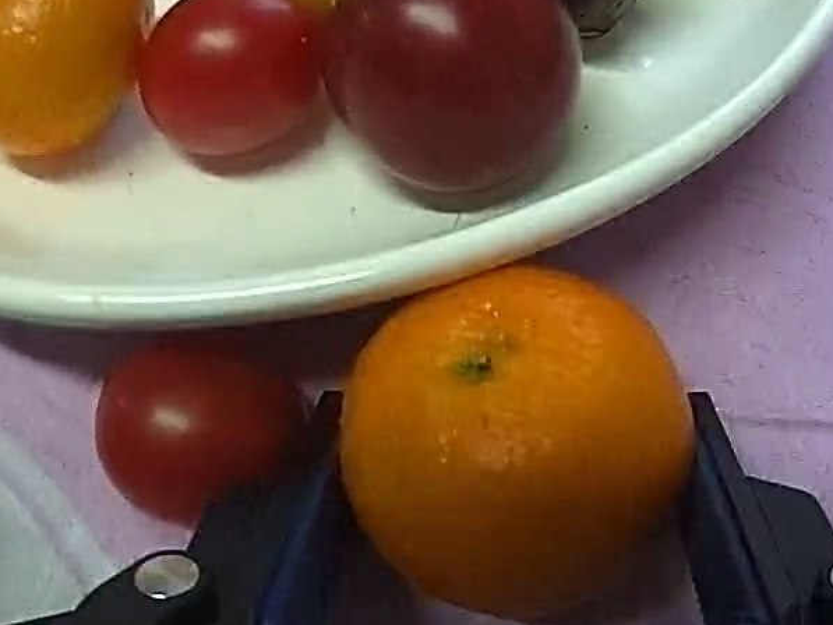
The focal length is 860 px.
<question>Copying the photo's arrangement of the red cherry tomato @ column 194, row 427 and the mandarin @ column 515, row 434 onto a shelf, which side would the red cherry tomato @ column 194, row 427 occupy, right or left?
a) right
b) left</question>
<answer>b) left</answer>
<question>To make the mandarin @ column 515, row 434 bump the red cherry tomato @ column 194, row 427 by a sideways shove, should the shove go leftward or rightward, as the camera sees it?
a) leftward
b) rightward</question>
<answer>a) leftward</answer>
